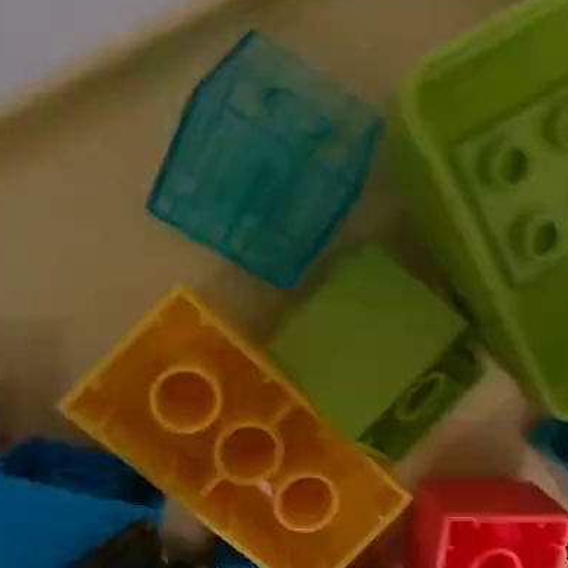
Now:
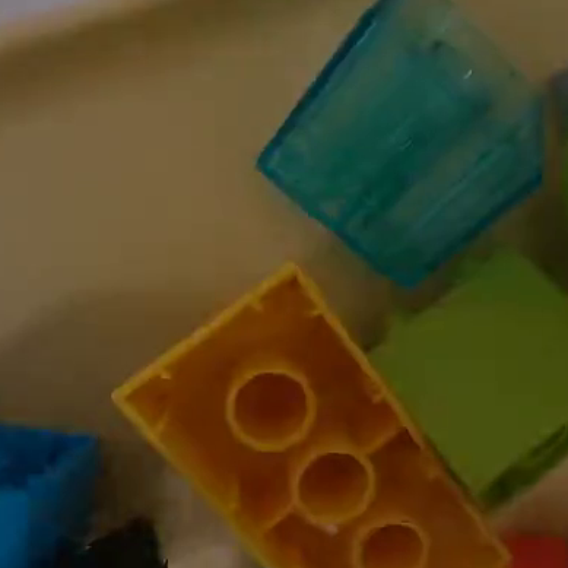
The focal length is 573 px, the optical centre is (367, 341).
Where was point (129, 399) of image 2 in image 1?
[74, 407]
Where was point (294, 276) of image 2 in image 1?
[180, 295]
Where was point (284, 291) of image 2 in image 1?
[179, 307]
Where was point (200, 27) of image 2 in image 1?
[89, 107]
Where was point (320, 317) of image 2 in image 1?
[214, 324]
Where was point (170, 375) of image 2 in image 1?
[99, 386]
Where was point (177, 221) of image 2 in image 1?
[100, 263]
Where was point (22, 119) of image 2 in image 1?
out of view
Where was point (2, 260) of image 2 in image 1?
out of view
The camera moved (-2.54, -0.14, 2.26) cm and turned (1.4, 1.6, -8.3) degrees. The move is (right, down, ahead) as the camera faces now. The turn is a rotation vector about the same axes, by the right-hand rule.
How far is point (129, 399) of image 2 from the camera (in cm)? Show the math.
In image 1: (74, 407)
Lens distortion: small
With the camera's turn undone = (74, 407) rotated by (-1.4, -1.6, 8.3) degrees = (45, 377)
Disparity in x = 45 - 129 = -84 px
Pixels from centre = 45 - 367 = -322 px
Depth = (focal length * move right - pixels from centre * move ahead) / disparity = (573 * (-2.54) - (-322) * 2.26) / (-84) = (-1455.42 - (-727.72)) / (-84) = -727.7 / (-84) = 8.7 cm
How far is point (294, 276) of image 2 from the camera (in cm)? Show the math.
In image 1: (180, 295)
Lens distortion: small
With the camera's turn undone = (180, 295) rotated by (-1.4, -1.6, 8.3) degrees = (170, 281)
Disparity in x = 170 - 294 = -124 px
Pixels from centre = 170 - 367 = -197 px
Depth = (focal length * move right - pixels from centre * move ahead) / disparity = (573 * (-2.54) - (-197) * 2.26) / (-124) = (-1455.42 - (-445.22)) / (-124) = -1010.2 / (-124) = 8.1 cm
